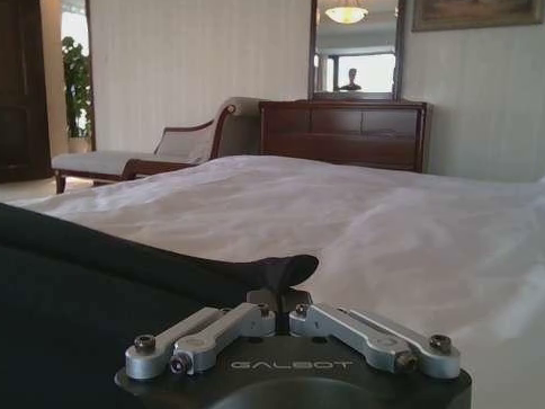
[request] Tell me how far into the scene point (210, 25) sits, measured from the camera. Give it in feet. Leave out the unit.
[reply] 12.5
[request] Tell me how far into the scene point (293, 30) sits, measured from the camera. Give it in feet. Leave out the unit.
[reply] 11.5
[request] Tell me how far into the scene point (48, 32) sits, measured from the camera. Give it in feet. Leave out the unit.
[reply] 15.8
[request] Tell me how far into the scene point (21, 167) sits, measured from the camera. Give it in feet. Leave out the unit.
[reply] 15.5
